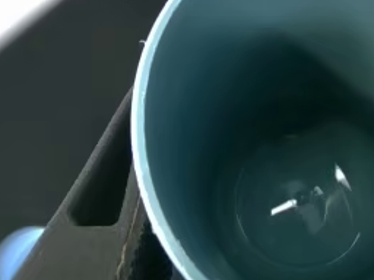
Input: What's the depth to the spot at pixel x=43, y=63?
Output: About 0.476 metres from the camera.
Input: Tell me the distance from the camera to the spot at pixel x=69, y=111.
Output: Close to 0.454 metres.
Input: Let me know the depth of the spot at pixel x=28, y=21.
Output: I'd estimate 0.487 metres.
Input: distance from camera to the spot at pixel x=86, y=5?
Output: Estimated at 0.453 metres.
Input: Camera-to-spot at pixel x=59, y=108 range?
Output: It's about 0.461 metres away.
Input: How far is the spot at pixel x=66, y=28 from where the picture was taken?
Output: The depth is 0.465 metres.
